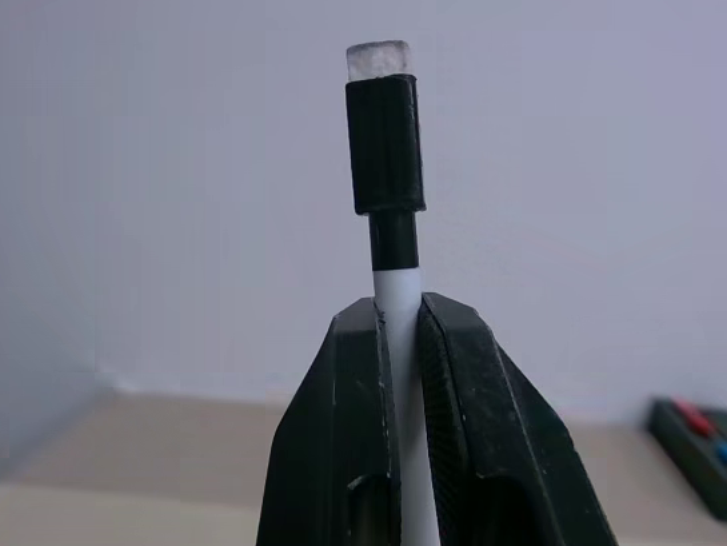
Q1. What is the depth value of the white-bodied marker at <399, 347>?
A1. 3.7 inches.

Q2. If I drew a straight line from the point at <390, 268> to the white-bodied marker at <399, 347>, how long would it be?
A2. 0.6 inches.

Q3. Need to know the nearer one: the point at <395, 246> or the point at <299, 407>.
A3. The point at <299, 407>.

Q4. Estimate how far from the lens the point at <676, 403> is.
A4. 24.1 inches.

